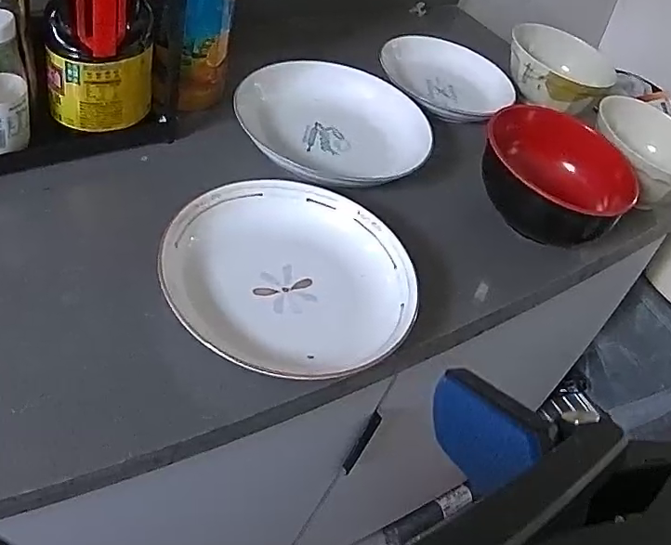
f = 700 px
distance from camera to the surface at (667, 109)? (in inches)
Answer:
46.7 in.
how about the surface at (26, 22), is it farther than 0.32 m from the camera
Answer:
Yes.
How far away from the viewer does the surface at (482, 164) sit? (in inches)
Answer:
26.4 in.
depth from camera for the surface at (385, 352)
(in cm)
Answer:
49.6 cm.
